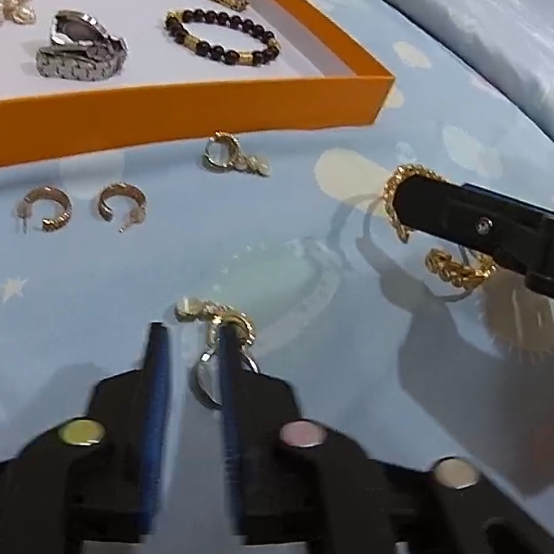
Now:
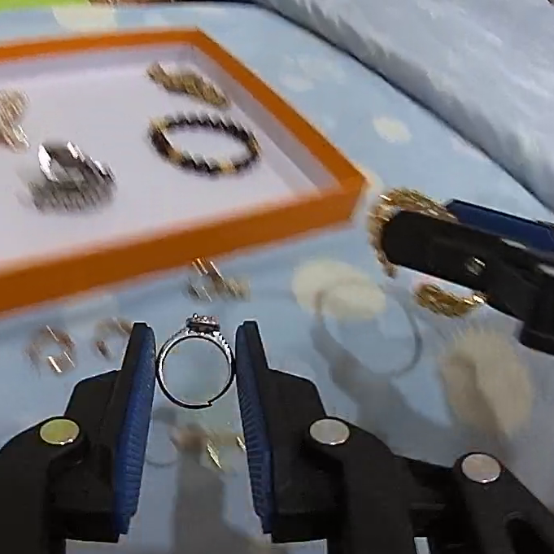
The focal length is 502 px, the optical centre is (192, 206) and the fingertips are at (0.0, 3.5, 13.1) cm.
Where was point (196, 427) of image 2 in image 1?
[204, 303]
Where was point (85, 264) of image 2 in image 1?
[91, 123]
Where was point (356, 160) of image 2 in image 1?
[382, 61]
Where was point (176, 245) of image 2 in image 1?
[192, 112]
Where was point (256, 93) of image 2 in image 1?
out of view
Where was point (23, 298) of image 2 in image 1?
[19, 155]
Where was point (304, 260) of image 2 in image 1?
[328, 150]
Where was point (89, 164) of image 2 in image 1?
[100, 31]
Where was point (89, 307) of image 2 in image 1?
[91, 166]
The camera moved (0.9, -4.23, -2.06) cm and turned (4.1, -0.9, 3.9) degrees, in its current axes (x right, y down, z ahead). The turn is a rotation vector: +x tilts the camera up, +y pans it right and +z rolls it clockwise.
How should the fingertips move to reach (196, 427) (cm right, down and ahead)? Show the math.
In image 1: (204, 303)
Lens distortion: too large to triangulate
Depth ≈ 17.9 cm
Right of the camera ≈ 0.1 cm
Down from the camera ≈ 8.5 cm
Offset = (right, down, depth) − fingertips = (0.1, 8.5, 17.9) − (0.0, 3.5, 13.1) = (0.1, 5.0, 4.8) cm
Would closing now pinch that exact spot? no
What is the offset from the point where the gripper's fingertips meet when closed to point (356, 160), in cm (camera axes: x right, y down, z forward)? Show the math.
In image 1: (382, 61)
Lens distortion: too large to triangulate
Depth ≈ 33.5 cm
Right of the camera ≈ 11.4 cm
Down from the camera ≈ -3.2 cm
Offset = (right, down, depth) − fingertips = (11.4, -3.2, 33.5) − (0.0, 3.5, 13.1) = (11.4, -6.7, 20.4) cm
Would closing now pinch that exact spot? no
